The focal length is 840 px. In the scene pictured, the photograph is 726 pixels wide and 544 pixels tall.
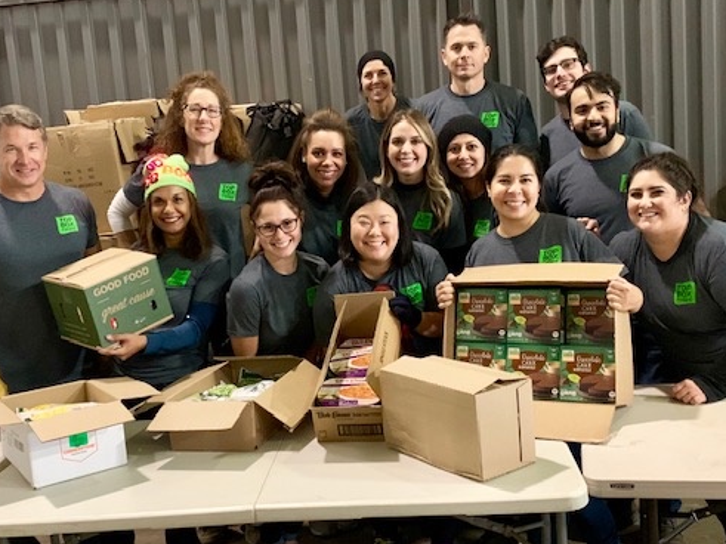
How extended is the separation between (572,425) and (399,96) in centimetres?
191

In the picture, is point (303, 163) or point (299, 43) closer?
point (303, 163)

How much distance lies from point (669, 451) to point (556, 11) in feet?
9.13

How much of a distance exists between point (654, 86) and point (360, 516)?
10.3 feet

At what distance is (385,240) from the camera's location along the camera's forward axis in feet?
8.62

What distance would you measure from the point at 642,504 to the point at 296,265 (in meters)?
1.27

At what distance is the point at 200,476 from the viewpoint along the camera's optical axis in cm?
210

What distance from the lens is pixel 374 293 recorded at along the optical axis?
8.21 feet

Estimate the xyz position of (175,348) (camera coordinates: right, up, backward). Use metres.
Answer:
(-0.59, -0.24, -2.64)

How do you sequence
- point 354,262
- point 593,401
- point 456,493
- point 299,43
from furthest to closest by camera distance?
1. point 299,43
2. point 354,262
3. point 593,401
4. point 456,493

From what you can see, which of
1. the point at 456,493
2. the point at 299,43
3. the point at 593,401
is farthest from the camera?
the point at 299,43

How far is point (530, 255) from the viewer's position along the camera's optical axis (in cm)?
263

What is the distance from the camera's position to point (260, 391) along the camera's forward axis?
7.72 ft

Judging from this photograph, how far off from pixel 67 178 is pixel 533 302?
2235mm

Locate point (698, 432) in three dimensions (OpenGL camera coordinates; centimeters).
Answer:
(88, -42, -221)

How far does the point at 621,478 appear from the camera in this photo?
1980 millimetres

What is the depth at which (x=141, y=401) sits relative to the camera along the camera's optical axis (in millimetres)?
2690

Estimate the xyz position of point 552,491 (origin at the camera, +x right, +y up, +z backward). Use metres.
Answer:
(0.43, -0.50, -1.89)

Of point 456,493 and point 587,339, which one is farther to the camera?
point 587,339

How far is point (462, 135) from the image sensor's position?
303 cm

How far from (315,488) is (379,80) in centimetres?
198

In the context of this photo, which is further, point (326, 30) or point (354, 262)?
point (326, 30)

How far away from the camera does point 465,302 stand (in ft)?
7.88
